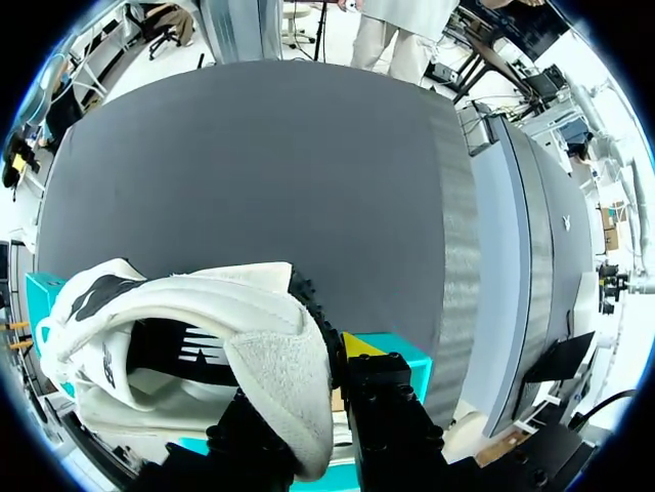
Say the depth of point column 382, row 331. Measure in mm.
approx. 379 millimeters
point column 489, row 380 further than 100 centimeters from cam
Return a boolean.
false
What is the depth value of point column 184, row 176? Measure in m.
approx. 0.355 meters
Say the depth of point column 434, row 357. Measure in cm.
approx. 39.2 centimeters
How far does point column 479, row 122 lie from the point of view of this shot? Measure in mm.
approx. 1068 millimeters
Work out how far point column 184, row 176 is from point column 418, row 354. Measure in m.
approx. 0.523 meters
